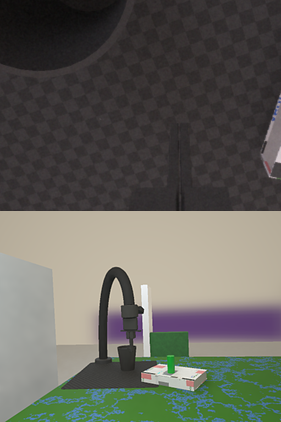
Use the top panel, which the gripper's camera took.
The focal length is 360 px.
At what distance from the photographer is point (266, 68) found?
0.255m

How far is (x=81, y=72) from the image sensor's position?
0.887 feet

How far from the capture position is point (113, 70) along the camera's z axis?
0.268m

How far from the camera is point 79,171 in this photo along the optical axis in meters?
0.301

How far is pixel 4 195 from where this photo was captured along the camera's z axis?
0.316 m
